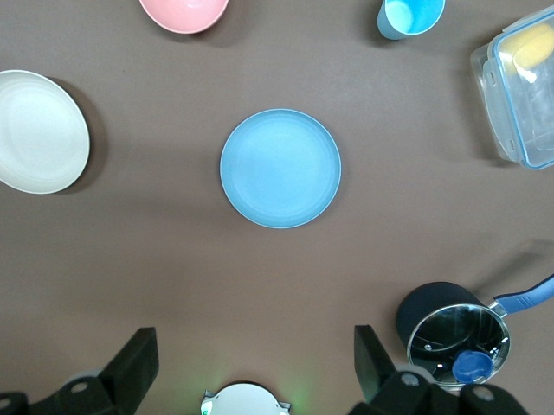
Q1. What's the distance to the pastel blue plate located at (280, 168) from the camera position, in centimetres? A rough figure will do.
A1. Approximately 57 cm

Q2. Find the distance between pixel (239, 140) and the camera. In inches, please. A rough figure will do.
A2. Approximately 22 in

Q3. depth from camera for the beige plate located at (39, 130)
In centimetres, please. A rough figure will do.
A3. Approximately 56 cm

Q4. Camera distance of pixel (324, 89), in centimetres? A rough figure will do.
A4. Approximately 54 cm

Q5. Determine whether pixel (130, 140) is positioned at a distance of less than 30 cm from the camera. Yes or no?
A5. No

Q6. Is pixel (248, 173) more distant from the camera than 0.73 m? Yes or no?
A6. No

